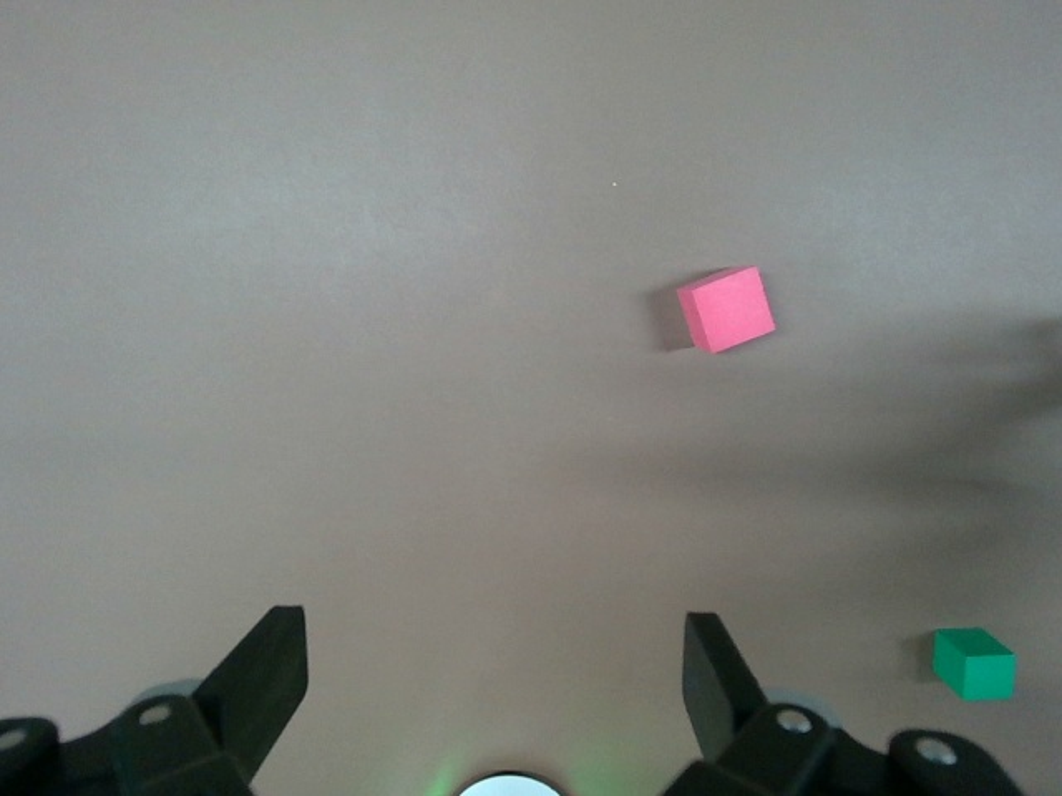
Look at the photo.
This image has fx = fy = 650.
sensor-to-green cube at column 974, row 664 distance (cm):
63
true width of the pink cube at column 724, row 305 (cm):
7
